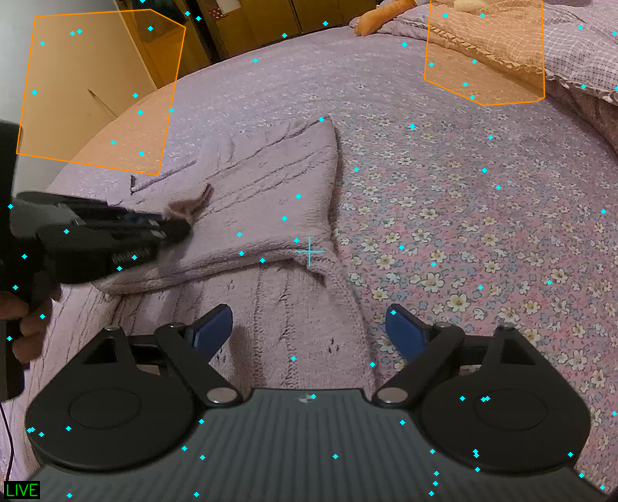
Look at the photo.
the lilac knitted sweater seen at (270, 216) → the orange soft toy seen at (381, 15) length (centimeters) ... 101
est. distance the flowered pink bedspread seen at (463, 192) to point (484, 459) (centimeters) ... 20
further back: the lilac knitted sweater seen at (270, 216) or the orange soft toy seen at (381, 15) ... orange soft toy
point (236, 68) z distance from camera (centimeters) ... 84
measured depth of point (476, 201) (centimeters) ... 18
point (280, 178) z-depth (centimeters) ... 24
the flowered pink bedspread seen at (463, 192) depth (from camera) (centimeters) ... 19
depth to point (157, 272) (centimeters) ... 21
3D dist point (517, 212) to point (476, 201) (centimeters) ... 3
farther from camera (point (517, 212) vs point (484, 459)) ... point (517, 212)
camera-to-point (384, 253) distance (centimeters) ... 18
